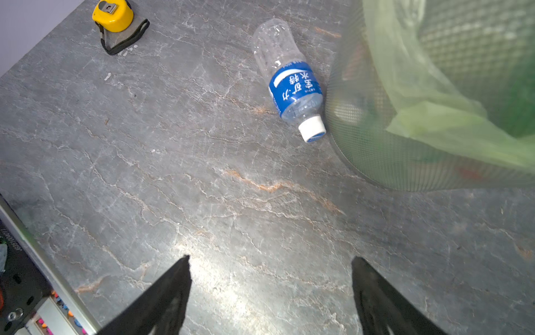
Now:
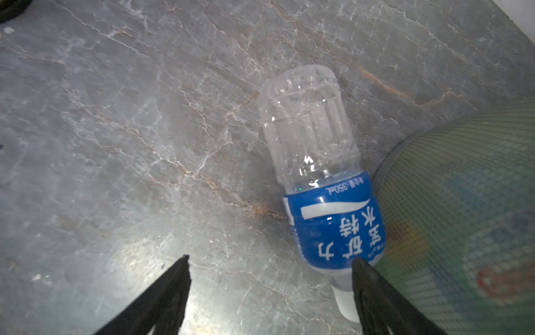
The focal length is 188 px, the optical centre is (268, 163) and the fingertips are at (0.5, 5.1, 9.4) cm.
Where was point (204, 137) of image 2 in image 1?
[227, 78]
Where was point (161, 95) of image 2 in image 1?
[204, 61]
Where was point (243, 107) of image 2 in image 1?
[247, 60]
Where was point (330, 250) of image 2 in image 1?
[287, 93]
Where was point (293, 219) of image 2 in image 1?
[272, 93]
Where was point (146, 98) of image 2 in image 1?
[197, 64]
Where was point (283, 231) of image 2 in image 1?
[275, 119]
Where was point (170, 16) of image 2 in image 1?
[206, 24]
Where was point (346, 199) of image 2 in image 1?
[291, 68]
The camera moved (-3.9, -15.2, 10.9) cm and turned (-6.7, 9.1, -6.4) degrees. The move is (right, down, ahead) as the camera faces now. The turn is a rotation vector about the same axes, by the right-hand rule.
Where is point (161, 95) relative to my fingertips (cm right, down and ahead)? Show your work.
Match in image 1: (204, 61)
Lens distortion: small, but non-square pixels can throw off triangulation
Estimated depth ≈ 16.7 cm
Right of the camera ≈ -9.6 cm
Down from the camera ≈ -5.6 cm
Offset = (right, down, depth) - fingertips = (-9.6, -5.6, 16.7) - (0.5, 5.1, 9.4) = (-10.1, -10.7, 7.3) cm
Between the fingers? no
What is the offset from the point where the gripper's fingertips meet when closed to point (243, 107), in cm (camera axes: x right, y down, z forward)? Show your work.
Match in image 1: (247, 60)
Lens distortion: small, but non-square pixels can throw off triangulation
Estimated depth ≈ 17.4 cm
Right of the camera ≈ -2.3 cm
Down from the camera ≈ -4.8 cm
Offset = (right, down, depth) - fingertips = (-2.3, -4.8, 17.4) - (0.5, 5.1, 9.4) = (-2.8, -9.9, 8.0) cm
Between the fingers? no
